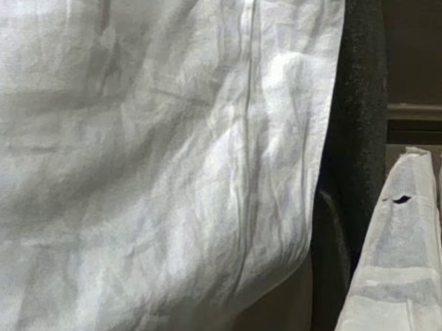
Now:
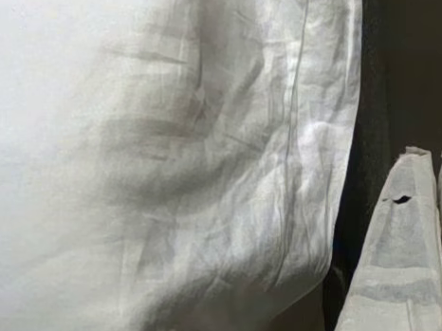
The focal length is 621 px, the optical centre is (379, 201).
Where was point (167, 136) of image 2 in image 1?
[56, 112]
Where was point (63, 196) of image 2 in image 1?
out of view
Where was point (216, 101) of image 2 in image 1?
[138, 41]
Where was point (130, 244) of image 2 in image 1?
[1, 296]
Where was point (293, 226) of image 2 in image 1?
[257, 208]
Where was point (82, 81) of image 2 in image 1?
out of view
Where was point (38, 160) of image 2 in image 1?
out of view
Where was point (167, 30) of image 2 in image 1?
out of view
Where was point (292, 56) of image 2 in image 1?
out of view
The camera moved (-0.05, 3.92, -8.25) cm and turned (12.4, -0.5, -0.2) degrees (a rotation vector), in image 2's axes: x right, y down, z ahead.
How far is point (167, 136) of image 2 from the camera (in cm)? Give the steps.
In image 1: (56, 112)
Lens distortion: small
With the camera's turn undone = (56, 112) rotated by (-12.4, 0.5, 0.2) degrees = (65, 246)
Disparity in y = 246 - 136 = 110 px
Pixels from centre = 246 - 201 = 45 px
Depth = (focal length * move down - pixels from centre * move ahead) / disparity = (621 * 3.92 - 45 * (-8.25)) / 110 = (2434.32 - (-371.25)) / 110 = 2805.57 / 110 = 25.5 cm
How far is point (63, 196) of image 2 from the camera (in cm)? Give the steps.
In image 1: out of view, so can't triangulate
Depth by eye ~ 21.9 cm
